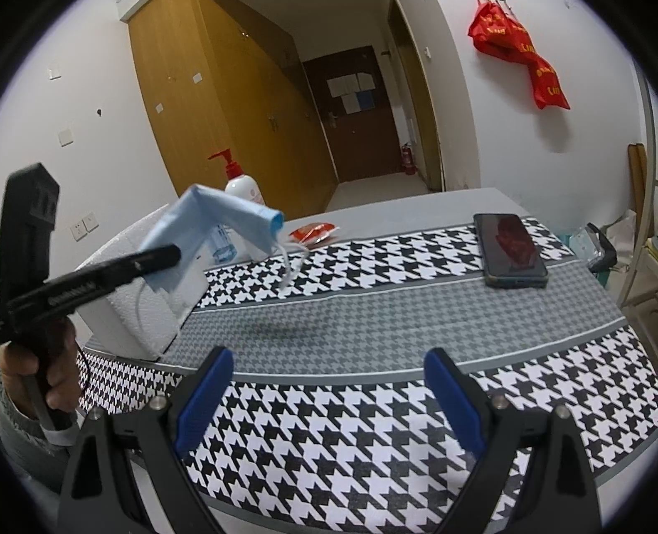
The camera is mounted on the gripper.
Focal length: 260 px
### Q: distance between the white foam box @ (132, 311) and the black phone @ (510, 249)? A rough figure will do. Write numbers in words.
Forty-six centimetres.

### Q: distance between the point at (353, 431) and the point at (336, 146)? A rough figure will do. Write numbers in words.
Three hundred eighty-nine centimetres.

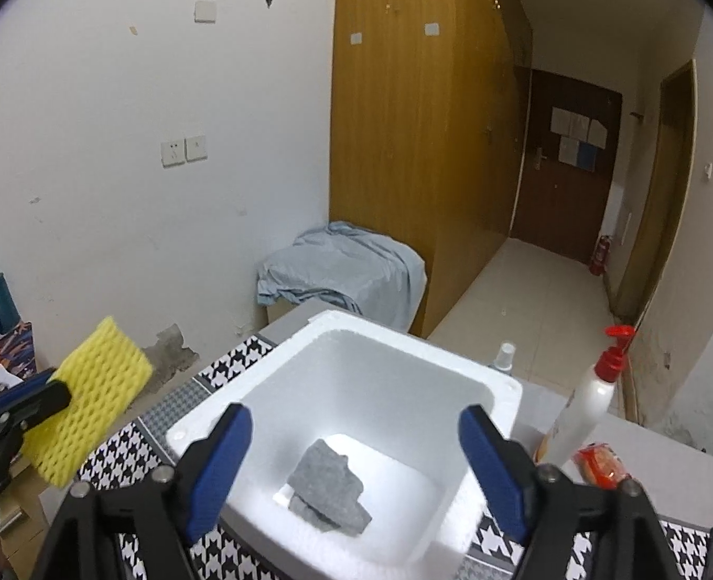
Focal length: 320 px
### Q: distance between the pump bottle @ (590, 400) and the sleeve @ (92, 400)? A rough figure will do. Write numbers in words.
Thirty-eight centimetres.

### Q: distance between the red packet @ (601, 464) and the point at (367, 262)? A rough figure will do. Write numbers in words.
One hundred twelve centimetres.

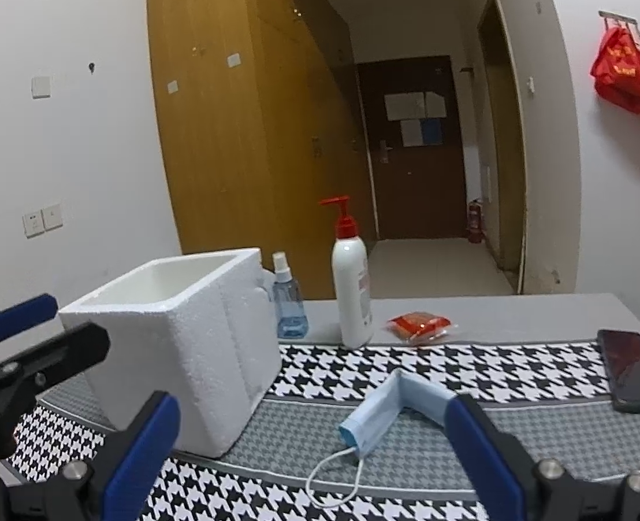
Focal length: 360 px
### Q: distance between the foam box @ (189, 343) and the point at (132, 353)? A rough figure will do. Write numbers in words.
Six centimetres.

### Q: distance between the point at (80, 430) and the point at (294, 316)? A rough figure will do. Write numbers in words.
Thirty-five centimetres.

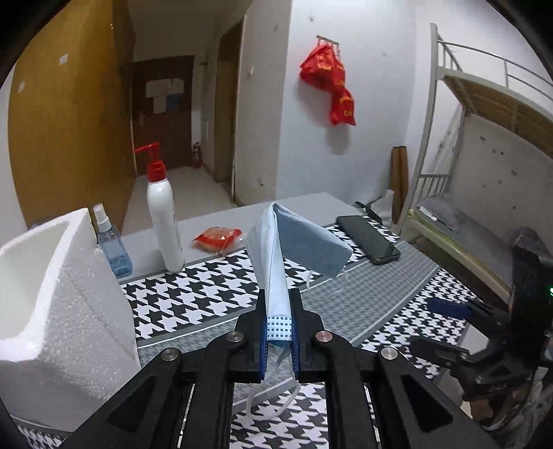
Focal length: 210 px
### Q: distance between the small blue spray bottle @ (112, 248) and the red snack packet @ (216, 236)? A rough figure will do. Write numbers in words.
Nineteen centimetres.

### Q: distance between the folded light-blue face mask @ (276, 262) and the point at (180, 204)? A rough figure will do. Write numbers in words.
Two hundred thirty-five centimetres.

